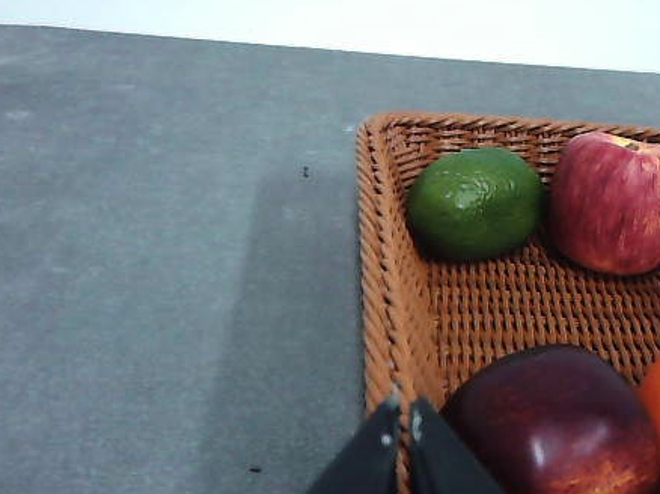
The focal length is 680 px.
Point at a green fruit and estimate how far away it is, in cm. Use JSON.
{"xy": [475, 204], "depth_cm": 33.5}
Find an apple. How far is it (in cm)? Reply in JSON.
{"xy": [621, 201], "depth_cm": 33.2}
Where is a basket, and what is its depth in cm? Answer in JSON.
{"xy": [541, 304], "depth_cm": 34.3}
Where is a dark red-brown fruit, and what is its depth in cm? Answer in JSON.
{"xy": [558, 439], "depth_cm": 19.5}
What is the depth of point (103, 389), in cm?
28.2
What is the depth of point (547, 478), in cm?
19.1
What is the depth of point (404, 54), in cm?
71.7
